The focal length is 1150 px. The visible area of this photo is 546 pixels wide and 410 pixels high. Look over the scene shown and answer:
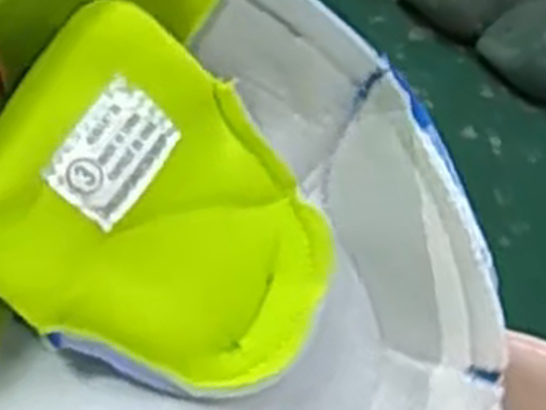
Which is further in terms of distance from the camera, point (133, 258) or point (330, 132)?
point (330, 132)

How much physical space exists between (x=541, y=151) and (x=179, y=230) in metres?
0.533

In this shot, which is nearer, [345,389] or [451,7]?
[345,389]

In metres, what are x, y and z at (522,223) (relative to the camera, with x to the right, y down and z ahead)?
(0.165, 0.012, 0.746)

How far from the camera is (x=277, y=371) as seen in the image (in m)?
0.320

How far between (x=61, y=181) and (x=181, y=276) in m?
0.043

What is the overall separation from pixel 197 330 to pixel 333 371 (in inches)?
2.06

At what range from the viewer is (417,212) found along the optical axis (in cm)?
33.9

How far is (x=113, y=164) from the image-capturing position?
0.986 feet

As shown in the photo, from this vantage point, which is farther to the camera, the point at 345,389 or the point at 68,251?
the point at 345,389

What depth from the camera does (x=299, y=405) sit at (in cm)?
34.0

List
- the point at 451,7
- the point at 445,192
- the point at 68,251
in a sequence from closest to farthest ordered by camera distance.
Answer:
the point at 68,251 → the point at 445,192 → the point at 451,7

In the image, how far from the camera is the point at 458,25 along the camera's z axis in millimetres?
874

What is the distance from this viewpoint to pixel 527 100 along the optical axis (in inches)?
32.84

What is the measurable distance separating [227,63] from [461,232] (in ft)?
0.276

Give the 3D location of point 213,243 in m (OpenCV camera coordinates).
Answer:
(-0.016, 0.011, 0.322)

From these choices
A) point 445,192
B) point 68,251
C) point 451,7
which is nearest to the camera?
point 68,251

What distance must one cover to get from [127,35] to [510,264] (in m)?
0.470

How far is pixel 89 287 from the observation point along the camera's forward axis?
0.300 meters

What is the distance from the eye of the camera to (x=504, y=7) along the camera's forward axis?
0.870 meters

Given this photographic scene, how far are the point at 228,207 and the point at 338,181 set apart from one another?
0.124ft

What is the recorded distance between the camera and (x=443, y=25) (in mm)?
881

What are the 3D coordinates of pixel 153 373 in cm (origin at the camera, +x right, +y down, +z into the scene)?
(-3.1, 4.4, 30.6)
